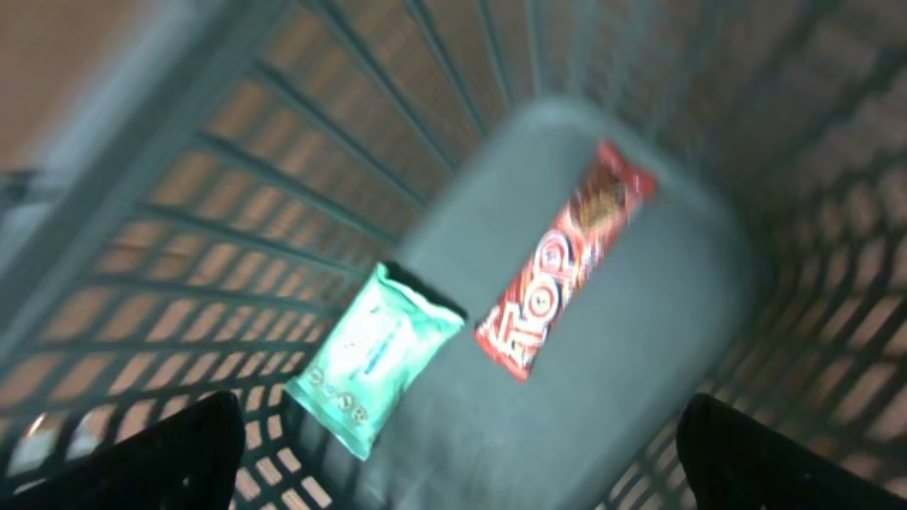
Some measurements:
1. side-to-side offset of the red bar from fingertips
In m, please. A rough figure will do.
I'd say 0.08 metres right.
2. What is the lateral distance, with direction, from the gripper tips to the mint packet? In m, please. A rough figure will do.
0.06 metres left to line up with the mint packet.
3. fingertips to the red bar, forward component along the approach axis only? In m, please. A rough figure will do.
Roughly 0.24 metres.
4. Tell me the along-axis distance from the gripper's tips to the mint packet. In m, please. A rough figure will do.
About 0.21 metres, forward only.
